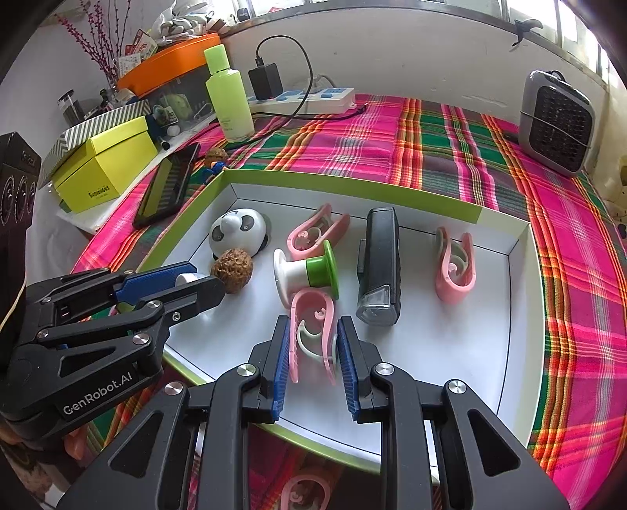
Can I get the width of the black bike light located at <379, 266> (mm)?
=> About 23 mm, judging by the image.
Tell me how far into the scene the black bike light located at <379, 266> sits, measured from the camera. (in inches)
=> About 4.6 in from the camera.
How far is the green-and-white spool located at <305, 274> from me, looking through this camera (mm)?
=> 125 mm, roughly.
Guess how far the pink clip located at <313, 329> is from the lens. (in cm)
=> 12.3 cm.
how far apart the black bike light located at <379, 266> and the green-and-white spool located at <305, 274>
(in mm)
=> roughly 38 mm
